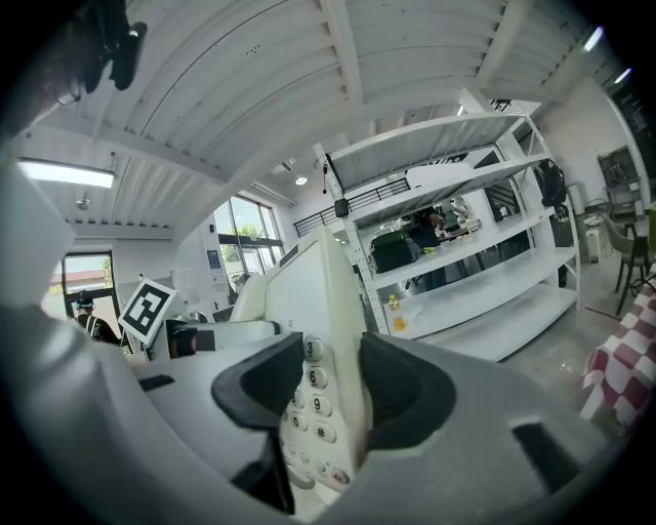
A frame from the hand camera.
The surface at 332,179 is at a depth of 89.9 cm.
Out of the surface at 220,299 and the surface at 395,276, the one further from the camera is the surface at 220,299.
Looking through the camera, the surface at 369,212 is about 86.0 cm away.
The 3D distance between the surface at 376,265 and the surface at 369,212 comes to 38.6 cm.
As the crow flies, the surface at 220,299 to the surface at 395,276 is 379.7 cm.
